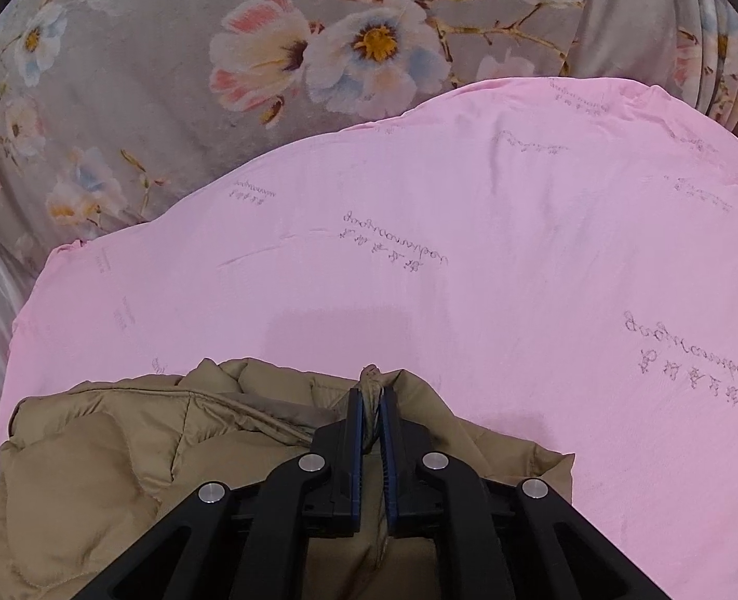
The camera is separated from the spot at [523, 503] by 2 inches.
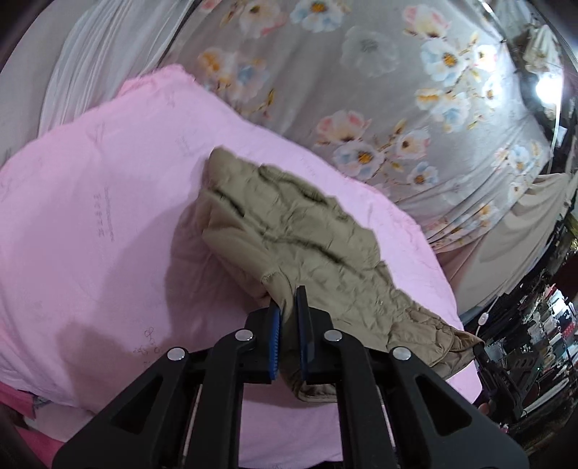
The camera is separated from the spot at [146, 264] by 10 inches.
